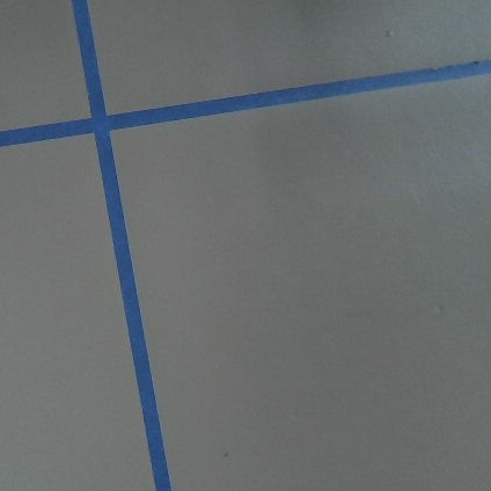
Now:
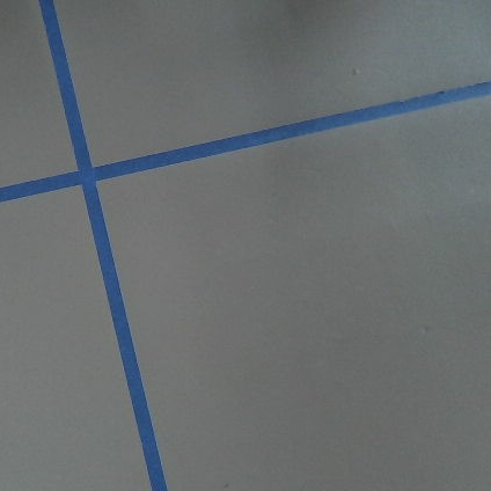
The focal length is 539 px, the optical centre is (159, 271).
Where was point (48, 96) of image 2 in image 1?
[63, 35]
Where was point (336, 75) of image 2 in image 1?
[369, 36]
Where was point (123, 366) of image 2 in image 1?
[127, 327]
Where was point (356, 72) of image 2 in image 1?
[389, 34]
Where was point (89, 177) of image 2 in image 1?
[103, 126]
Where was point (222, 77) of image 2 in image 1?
[250, 28]
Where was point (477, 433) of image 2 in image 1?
[485, 417]
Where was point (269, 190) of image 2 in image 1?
[291, 152]
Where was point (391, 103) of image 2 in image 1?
[424, 70]
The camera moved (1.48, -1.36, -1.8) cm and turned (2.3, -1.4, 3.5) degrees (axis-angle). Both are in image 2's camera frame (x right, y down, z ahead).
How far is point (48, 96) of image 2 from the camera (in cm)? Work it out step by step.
In image 1: (63, 35)
Lens distortion: small
Corrected for the turn = (63, 35) rotated by (-2.3, 1.4, -3.5) degrees = (65, 67)
Disparity in y = 67 - 96 = -29 px
Pixels from centre = 67 - 271 = -204 px
Depth = (focal length × move down - pixels from centre × move ahead) / disparity = (539 × (-1.36) - (-204) × (-1.8)) / (-29) = (-733.04 - 367.2) / (-29) = -1100.24 / (-29) = 37.9 cm
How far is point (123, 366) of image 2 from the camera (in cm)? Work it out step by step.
In image 1: (127, 327)
Lens distortion: small
Corrected for the turn = (127, 327) rotated by (-2.3, 1.4, -3.5) degrees = (144, 350)
Disparity in x = 144 - 123 = 21 px
Pixels from centre = 144 - 159 = -15 px
Depth = (focal length × move right - pixels from centre × move ahead) / disparity = (539 × 1.48 - (-15) × (-1.8)) / 21 = (797.72 - 27) / 21 = 770.72 / 21 = 36.7 cm
